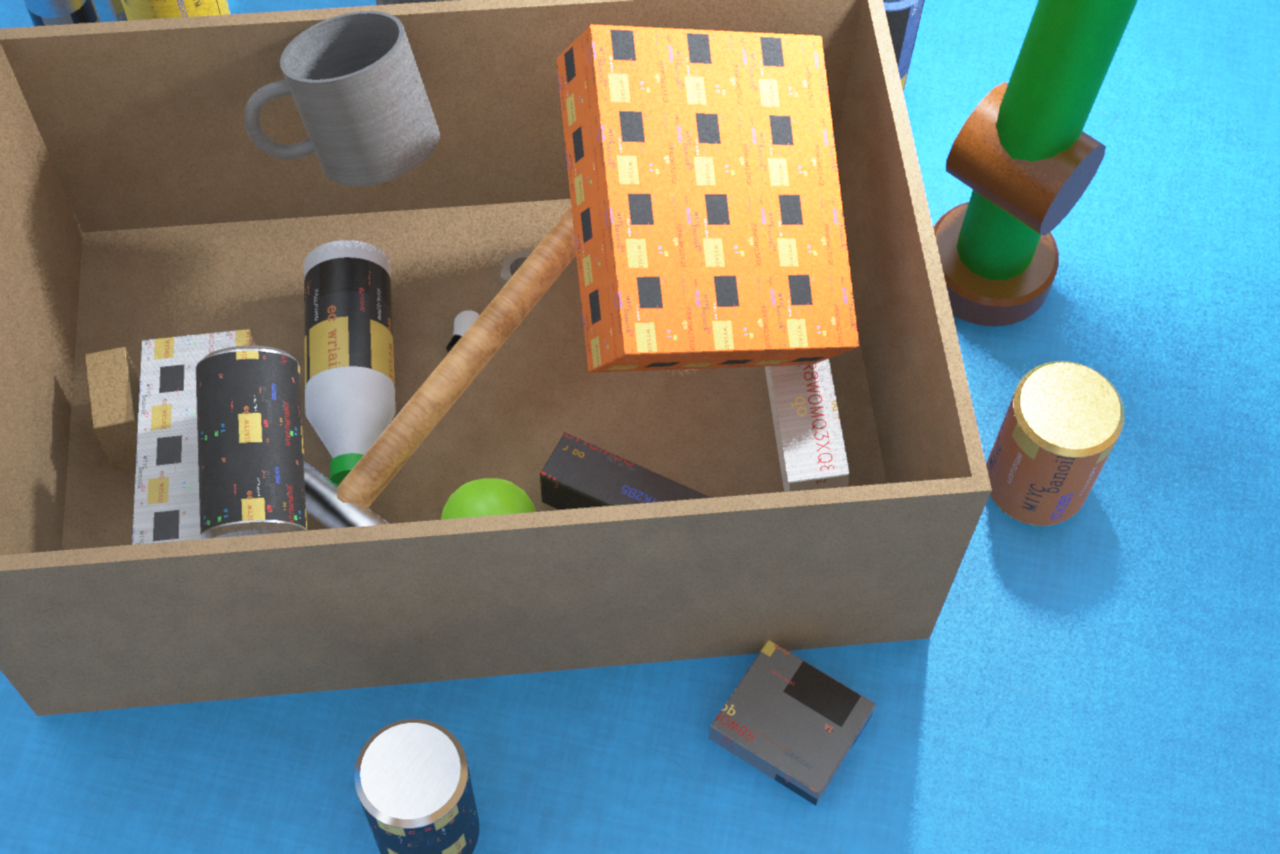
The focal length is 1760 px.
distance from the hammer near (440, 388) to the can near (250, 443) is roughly 15.3 centimetres
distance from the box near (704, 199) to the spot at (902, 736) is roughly 37.9 centimetres
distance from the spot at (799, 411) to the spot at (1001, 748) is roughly 26.0 centimetres
